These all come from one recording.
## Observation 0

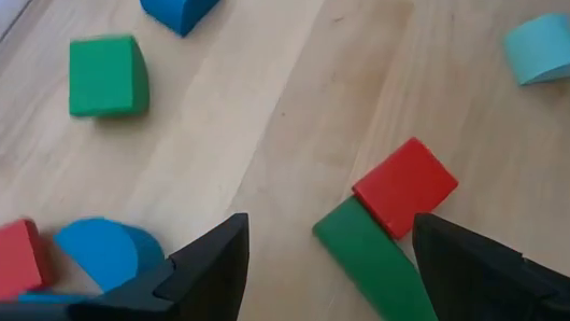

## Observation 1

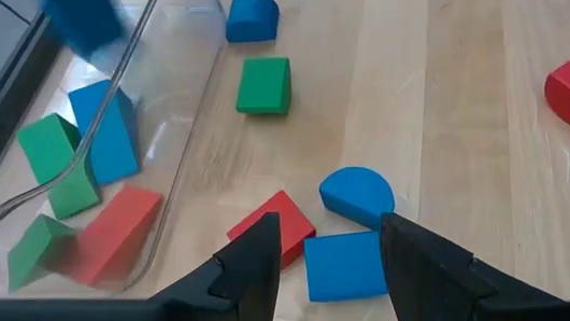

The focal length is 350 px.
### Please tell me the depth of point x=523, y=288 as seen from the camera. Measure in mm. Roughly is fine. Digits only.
60

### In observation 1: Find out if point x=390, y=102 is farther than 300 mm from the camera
no

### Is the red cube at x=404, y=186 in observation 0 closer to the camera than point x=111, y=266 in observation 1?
yes

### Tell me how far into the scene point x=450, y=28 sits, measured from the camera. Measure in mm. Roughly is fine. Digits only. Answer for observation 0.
196

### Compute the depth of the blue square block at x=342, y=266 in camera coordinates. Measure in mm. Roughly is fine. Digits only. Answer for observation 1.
161

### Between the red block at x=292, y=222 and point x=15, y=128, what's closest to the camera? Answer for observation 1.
red block at x=292, y=222

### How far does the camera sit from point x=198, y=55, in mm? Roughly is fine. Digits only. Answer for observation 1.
271

